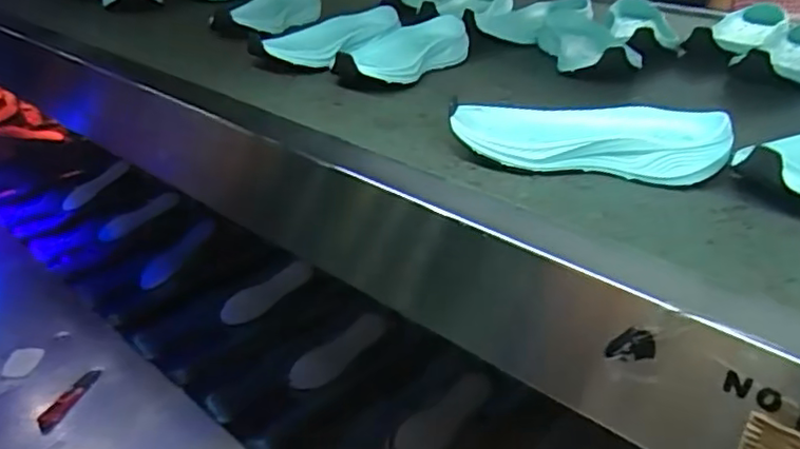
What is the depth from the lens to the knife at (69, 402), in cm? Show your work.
Edge pixels: (40, 429), (100, 369)
Physical size parallel to the image plane ≈ 11.1 cm
Apparent size = √((100 - 40)² + (429 - 369)²) = 85 px
Focal length ≈ 650 px
Depth = focal length · physical size / apparent size = 650 · 11.1 / 85 = 84.9 cm
